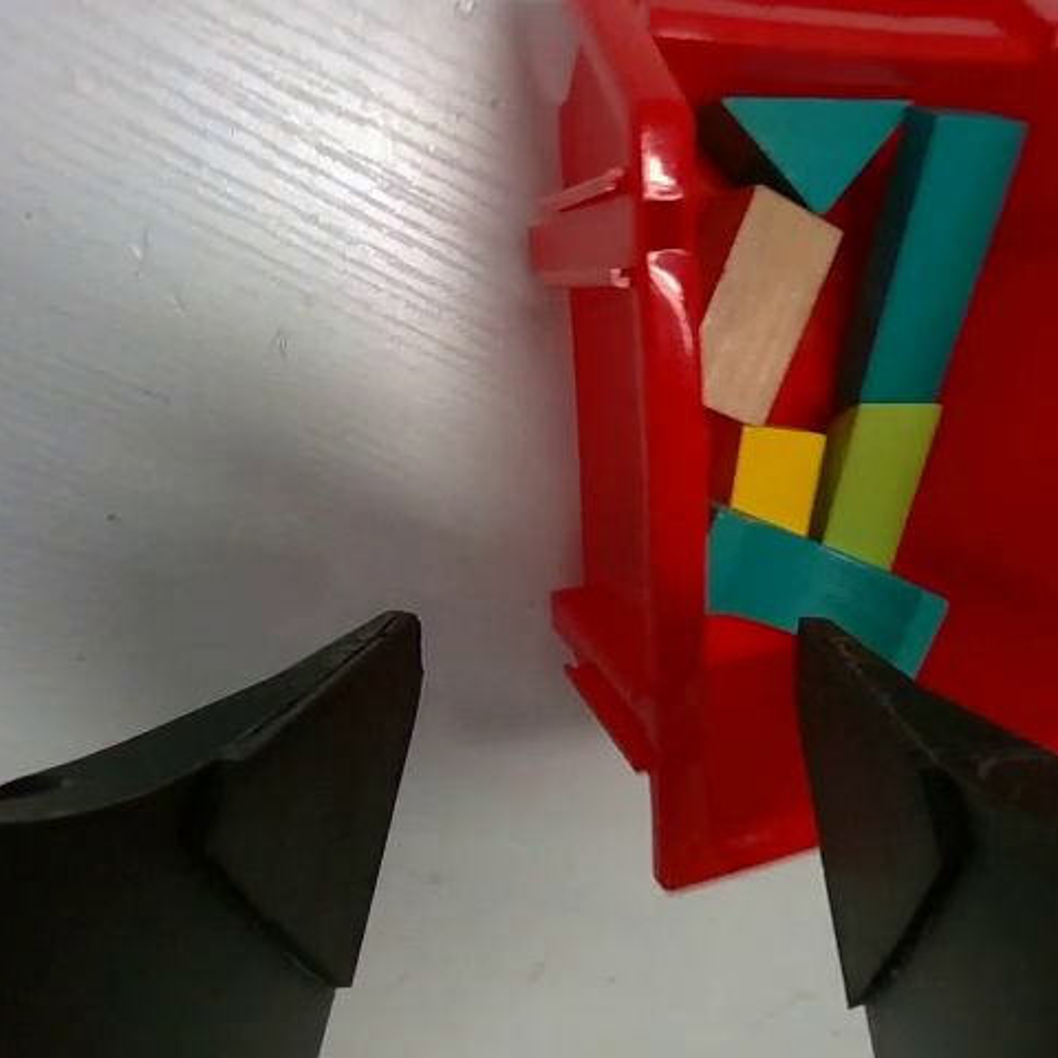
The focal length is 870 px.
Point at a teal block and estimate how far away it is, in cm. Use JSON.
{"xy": [955, 164], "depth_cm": 19.8}
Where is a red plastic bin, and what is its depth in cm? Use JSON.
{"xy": [1030, 530], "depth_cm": 21.2}
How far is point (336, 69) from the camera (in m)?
0.181
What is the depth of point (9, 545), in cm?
18.2
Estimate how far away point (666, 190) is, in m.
0.132
